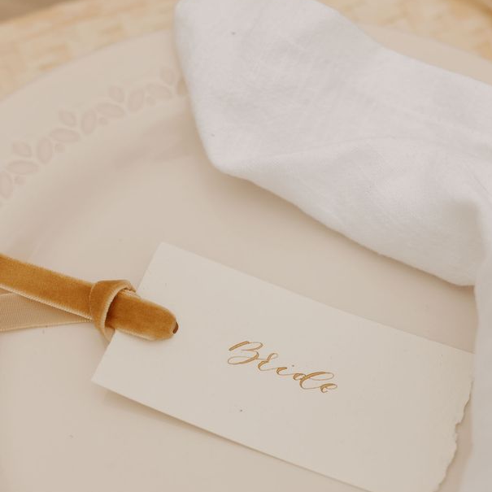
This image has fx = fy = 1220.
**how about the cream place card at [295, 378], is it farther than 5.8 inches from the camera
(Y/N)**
Y

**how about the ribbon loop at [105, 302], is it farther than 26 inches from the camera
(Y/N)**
N

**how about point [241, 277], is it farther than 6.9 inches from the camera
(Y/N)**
Y

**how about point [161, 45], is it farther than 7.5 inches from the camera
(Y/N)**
Y

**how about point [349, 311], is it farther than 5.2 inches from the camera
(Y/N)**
Y

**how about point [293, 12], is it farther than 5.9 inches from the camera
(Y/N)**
Y

